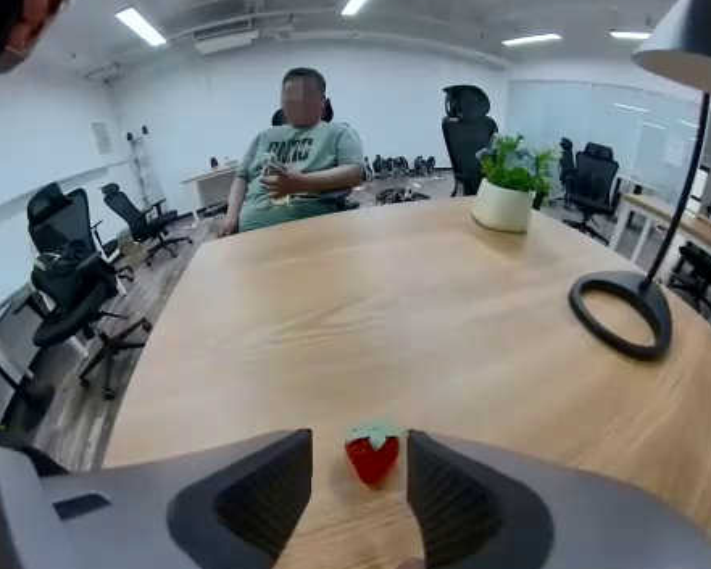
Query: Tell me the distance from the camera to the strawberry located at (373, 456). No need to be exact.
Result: 12 centimeters
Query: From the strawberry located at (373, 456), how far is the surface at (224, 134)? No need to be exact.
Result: 504 centimeters
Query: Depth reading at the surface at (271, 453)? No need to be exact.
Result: 7 centimeters
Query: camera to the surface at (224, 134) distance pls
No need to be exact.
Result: 367 centimeters
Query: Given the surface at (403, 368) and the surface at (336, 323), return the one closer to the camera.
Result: The surface at (403, 368)
